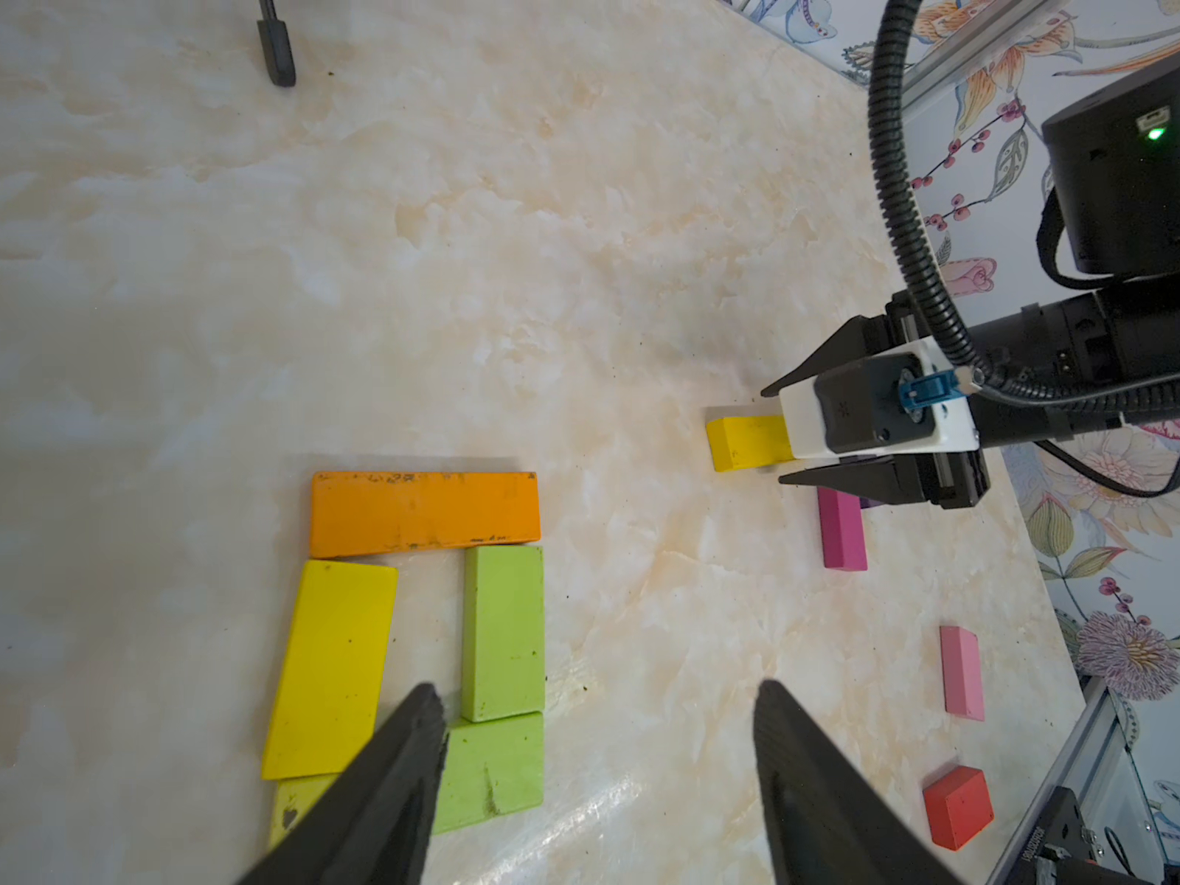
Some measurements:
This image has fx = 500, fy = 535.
**Question:** I'm about to grab the lime green bar at pixel (504, 633). How wide is it? (in cm)
**Answer:** 3.2

**Question:** Longest side of the orange bar at pixel (425, 512) — how long? (in cm)
**Answer:** 8.5

**Question:** which is deeper the lime green bar at pixel (504, 633) or the yellow bar at pixel (330, 665)
**Answer:** lime green bar

